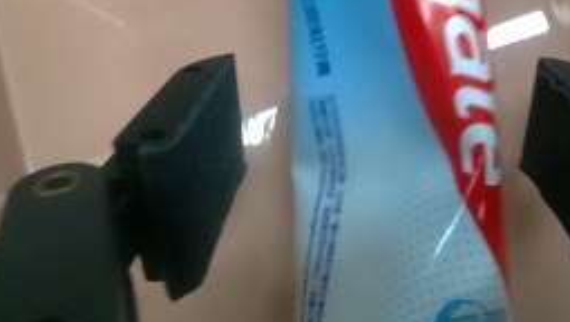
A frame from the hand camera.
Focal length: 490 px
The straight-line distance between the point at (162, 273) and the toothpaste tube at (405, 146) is 4.7cm.
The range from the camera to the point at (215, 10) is 13.4cm.
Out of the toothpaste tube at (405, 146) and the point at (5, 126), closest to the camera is the toothpaste tube at (405, 146).
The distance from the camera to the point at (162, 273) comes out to 8.8cm.
